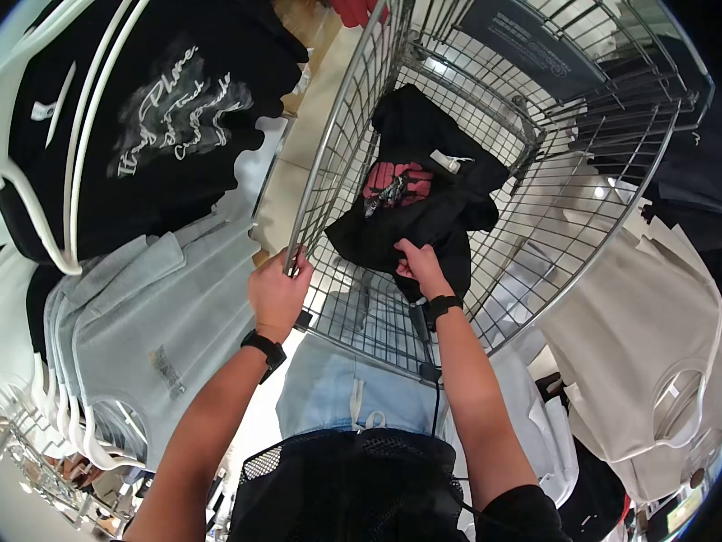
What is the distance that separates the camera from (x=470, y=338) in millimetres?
393

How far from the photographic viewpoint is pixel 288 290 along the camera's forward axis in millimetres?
384

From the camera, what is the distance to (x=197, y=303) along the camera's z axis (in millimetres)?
612

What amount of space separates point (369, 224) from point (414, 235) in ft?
0.32

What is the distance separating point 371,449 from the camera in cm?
34.0

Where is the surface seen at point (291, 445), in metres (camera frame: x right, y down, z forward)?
(-0.111, 0.288, 0.384)

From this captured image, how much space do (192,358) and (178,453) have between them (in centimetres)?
45.4

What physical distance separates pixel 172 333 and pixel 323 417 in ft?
1.27

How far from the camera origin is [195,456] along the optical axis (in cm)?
19.7

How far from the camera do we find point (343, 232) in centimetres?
62.2

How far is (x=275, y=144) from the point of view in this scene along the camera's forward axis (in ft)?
3.28

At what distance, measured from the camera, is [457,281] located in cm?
59.6

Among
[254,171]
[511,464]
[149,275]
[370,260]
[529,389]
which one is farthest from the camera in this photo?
[254,171]

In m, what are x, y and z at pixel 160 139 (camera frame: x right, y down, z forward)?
(-0.317, -0.217, 0.323)

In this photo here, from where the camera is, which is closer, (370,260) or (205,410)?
(205,410)

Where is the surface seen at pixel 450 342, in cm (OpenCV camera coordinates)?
(14.1, 11.1, 41.0)

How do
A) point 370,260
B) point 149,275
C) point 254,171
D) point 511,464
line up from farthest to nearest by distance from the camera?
1. point 254,171
2. point 370,260
3. point 149,275
4. point 511,464

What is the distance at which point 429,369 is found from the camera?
1.611 feet

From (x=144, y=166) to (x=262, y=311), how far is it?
330mm

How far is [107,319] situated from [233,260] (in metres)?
0.48

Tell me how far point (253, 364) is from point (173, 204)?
43.3 centimetres

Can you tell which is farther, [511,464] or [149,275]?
[149,275]

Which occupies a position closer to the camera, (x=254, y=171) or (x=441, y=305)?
(x=441, y=305)
